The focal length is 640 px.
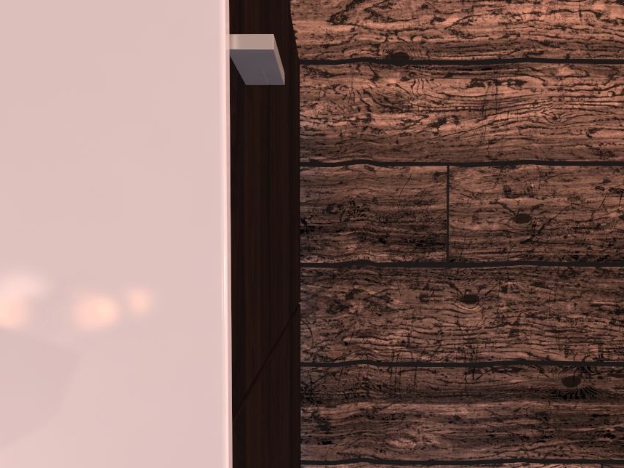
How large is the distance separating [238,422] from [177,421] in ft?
0.18

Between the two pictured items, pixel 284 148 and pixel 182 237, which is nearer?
pixel 182 237

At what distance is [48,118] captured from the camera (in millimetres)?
301

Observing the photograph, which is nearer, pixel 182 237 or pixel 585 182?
pixel 182 237

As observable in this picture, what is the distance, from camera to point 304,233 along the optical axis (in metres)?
1.23

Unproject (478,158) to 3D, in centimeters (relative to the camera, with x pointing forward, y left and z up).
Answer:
(123, -32, 14)

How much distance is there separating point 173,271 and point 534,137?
107 centimetres

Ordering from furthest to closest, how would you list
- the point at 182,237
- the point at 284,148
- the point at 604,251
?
1. the point at 604,251
2. the point at 284,148
3. the point at 182,237

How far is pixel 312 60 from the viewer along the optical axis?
1248 millimetres

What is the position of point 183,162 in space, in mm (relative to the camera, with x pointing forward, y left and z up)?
(298, 58, 32)

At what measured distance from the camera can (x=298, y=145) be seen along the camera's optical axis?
3.18 feet

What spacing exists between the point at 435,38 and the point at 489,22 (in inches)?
4.2

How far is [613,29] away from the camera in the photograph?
1.23 meters

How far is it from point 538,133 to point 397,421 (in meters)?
0.61

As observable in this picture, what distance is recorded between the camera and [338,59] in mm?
1247

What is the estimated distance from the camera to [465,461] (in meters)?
1.23

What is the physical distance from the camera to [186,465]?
298 millimetres

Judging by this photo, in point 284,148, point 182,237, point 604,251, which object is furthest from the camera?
point 604,251

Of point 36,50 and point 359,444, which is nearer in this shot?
point 36,50

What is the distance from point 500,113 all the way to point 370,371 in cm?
55

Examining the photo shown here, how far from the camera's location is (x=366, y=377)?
1230mm

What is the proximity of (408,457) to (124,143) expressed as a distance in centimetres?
108

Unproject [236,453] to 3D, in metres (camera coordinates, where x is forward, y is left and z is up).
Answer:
(0.34, 0.04, -0.12)
